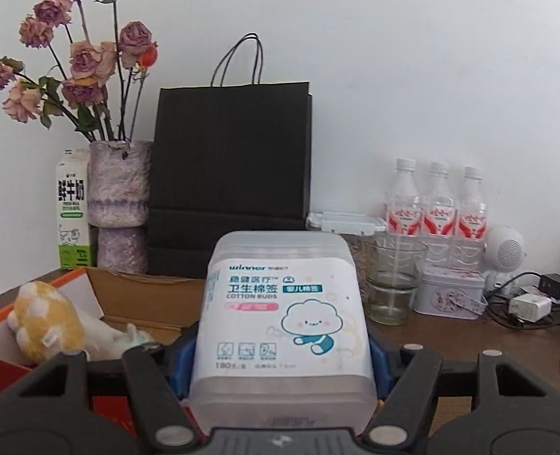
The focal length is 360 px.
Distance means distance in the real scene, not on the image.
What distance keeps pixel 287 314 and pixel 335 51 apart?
58.5 cm

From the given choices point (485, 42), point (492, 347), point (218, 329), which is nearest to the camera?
point (218, 329)

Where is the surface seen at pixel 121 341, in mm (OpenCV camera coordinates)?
(-127, 90, 261)

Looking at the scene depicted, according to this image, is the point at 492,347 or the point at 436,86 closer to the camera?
the point at 492,347

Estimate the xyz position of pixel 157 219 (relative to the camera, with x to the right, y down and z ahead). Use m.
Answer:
(-0.197, -0.014, 0.562)

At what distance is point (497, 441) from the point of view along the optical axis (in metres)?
0.046

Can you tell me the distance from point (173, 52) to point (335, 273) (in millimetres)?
647

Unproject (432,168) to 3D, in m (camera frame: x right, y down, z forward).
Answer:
(0.254, -0.101, 0.564)

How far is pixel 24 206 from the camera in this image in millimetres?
737

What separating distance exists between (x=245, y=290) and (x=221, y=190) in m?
0.430

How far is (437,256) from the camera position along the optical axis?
56.1 centimetres

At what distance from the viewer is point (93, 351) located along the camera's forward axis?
0.254 metres

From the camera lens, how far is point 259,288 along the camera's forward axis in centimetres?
12.4

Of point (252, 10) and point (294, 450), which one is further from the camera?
point (252, 10)

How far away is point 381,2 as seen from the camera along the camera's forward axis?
0.553 metres

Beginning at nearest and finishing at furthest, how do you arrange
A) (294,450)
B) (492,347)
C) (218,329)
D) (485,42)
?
(294,450)
(218,329)
(492,347)
(485,42)

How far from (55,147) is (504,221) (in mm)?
947

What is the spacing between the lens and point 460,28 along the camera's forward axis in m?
0.537

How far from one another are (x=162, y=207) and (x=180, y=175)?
2.34 inches

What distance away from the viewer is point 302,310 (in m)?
0.116

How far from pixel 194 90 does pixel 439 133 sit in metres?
0.418

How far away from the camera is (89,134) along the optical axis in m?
0.568

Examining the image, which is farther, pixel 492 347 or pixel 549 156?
pixel 549 156
